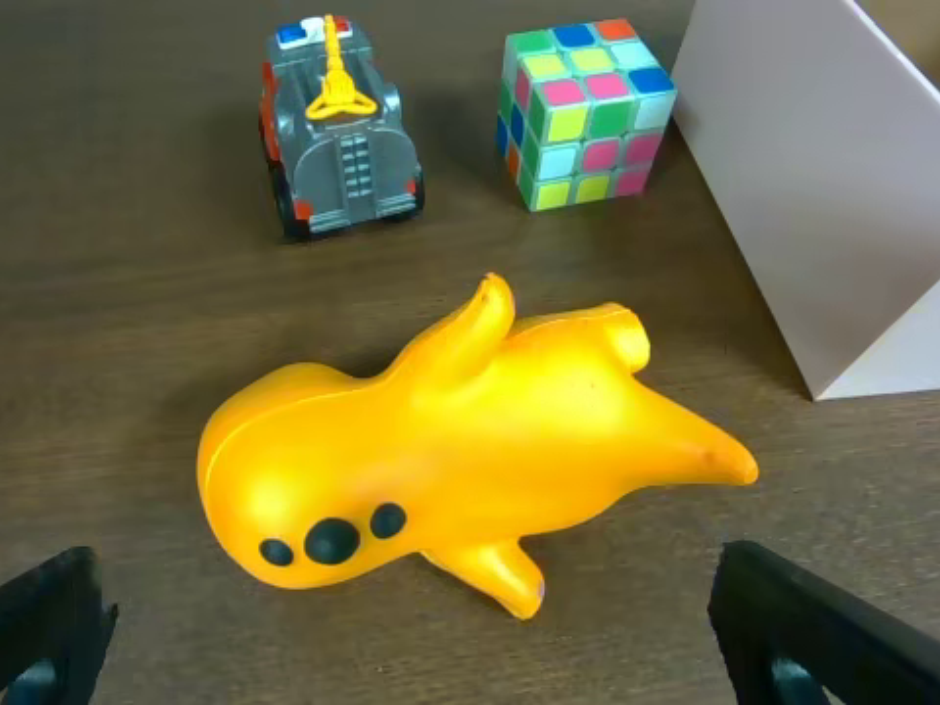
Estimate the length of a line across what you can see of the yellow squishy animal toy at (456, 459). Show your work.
Actual size ≈ 12.6 cm
Endpoints: (259, 580), (649, 343)
Size in the image = √((649 - 259)² + (580 - 343)²) = 456 px
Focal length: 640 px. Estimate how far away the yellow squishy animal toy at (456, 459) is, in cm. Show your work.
Distance = focal length · actual size / size in the image = 640 · 12.6 / 456 = 17.7 cm
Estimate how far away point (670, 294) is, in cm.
26.7
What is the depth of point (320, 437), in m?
0.161
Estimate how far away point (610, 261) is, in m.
0.278
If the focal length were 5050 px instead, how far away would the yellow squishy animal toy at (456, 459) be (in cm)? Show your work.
Distance = focal length · actual size / size in the image = 5050 · 12.6 / 456 = 139.5 cm
